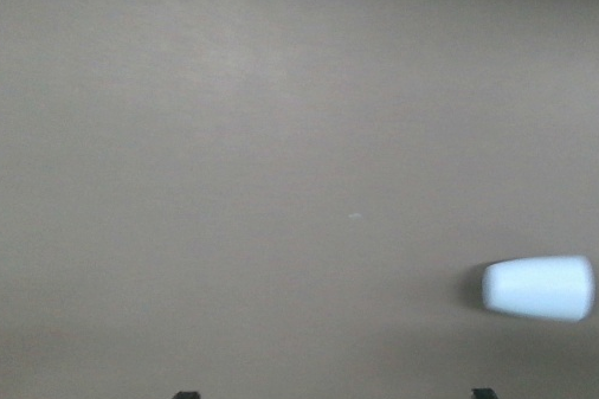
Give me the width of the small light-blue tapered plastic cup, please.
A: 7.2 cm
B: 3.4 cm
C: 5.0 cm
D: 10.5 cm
A
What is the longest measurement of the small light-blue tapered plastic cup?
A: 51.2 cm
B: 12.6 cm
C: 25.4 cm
B
